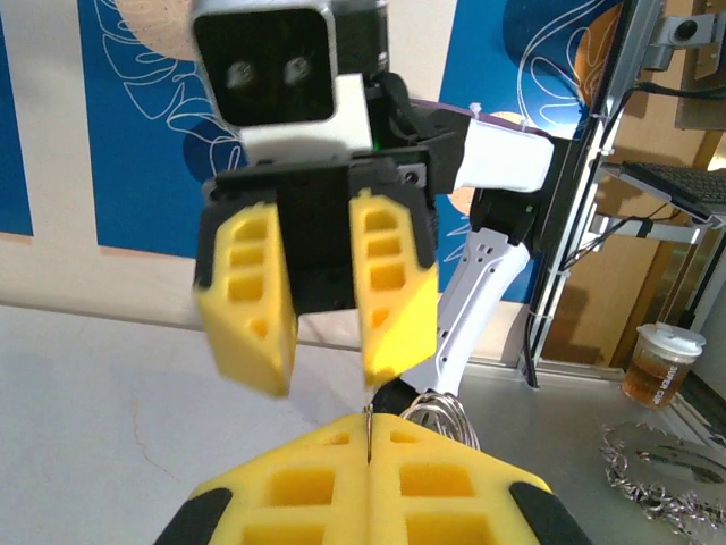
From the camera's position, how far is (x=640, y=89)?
1.740ft

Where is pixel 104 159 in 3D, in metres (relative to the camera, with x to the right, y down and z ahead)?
(-0.424, -0.184, 0.724)

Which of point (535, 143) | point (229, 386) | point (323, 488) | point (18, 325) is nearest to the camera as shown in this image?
point (323, 488)

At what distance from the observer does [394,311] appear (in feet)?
0.410

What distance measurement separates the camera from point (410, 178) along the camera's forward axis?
0.187 meters

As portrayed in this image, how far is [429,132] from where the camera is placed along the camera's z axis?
0.916 feet

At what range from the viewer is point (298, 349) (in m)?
0.790

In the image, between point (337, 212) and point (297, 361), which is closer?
point (337, 212)

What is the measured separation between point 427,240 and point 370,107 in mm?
153

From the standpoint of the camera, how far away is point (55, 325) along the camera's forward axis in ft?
2.470

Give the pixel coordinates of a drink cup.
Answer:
(660,361)

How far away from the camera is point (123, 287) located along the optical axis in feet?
2.643

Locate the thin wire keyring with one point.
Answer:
[448, 412]

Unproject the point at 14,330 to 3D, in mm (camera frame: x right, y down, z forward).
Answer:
(-573, 97, 724)

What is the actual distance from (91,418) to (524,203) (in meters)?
0.597

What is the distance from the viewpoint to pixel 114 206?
75.2 centimetres

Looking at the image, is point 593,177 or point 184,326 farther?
point 184,326

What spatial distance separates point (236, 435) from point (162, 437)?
91 millimetres

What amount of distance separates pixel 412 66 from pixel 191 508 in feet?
2.298
